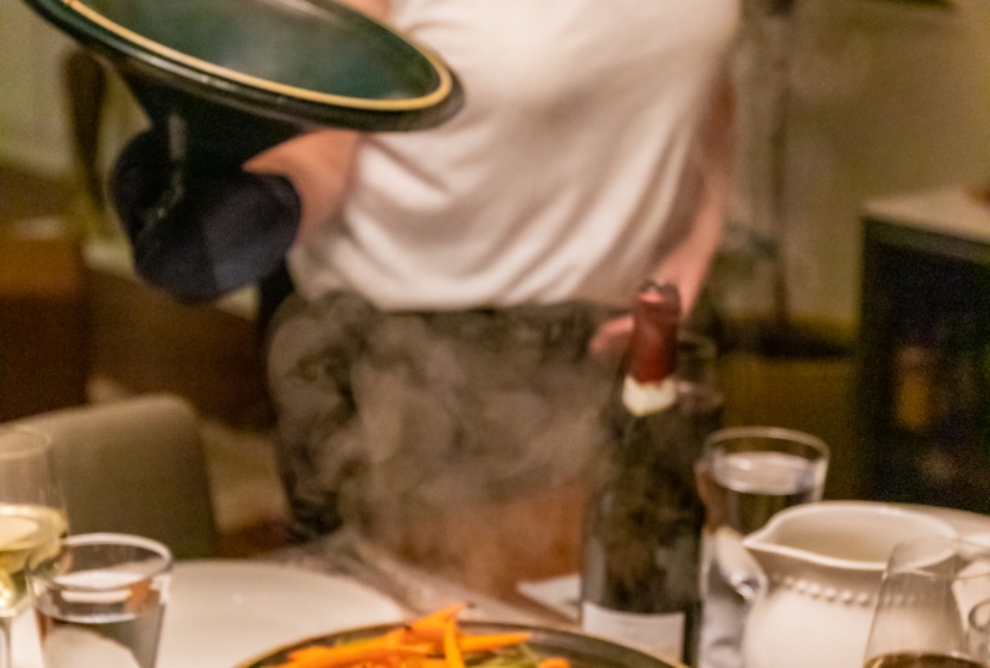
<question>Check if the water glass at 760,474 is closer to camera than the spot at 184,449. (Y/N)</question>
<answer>Y</answer>
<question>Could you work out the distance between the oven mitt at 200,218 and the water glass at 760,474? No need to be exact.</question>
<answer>around 51cm</answer>
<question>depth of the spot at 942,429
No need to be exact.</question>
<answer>around 163cm</answer>
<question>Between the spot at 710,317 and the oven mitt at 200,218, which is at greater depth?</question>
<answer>the spot at 710,317</answer>
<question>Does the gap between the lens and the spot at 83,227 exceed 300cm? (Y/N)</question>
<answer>N</answer>
